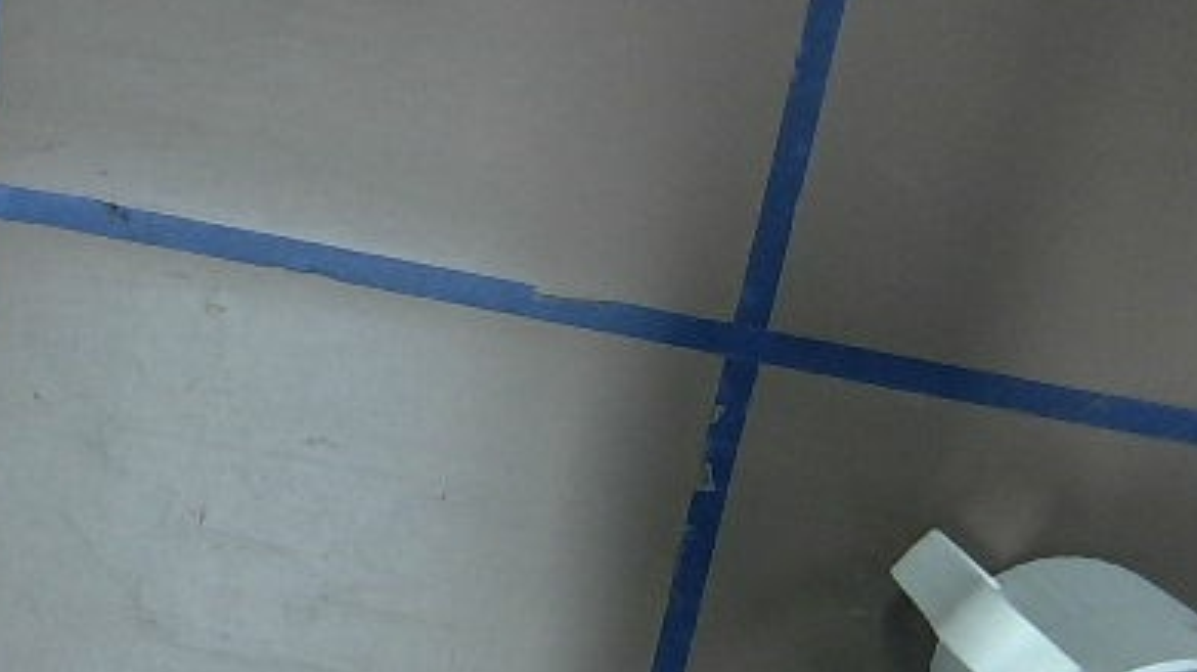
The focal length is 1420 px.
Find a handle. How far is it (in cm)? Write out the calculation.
Position in the image: (999, 645)
Endpoints: (955, 652), (1008, 601)
Apparent size = √((1008 - 955)² + (652 - 601)²) = 74 px
Actual size ≈ 1.8 cm
Distance = focal length × actual size / apparent size = 1420 × 1.8 / 74 = 34.5 cm
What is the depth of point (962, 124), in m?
0.40
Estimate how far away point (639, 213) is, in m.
0.42
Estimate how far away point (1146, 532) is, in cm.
41.9
